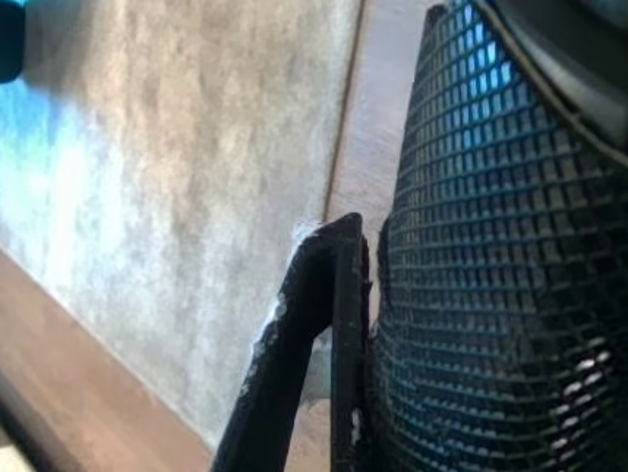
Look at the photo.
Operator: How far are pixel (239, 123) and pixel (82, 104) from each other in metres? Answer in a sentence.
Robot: Taking depth into account, pixel (239, 123) and pixel (82, 104) are 0.8m apart.
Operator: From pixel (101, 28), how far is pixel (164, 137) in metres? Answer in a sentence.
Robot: Pixel (101, 28) and pixel (164, 137) sit about 0.4m from each other.
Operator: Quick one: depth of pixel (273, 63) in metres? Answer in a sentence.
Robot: The depth of pixel (273, 63) is 2.0m.
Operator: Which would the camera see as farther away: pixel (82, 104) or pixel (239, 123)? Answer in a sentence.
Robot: As for pixel (82, 104) and pixel (239, 123), the farther away is pixel (82, 104).
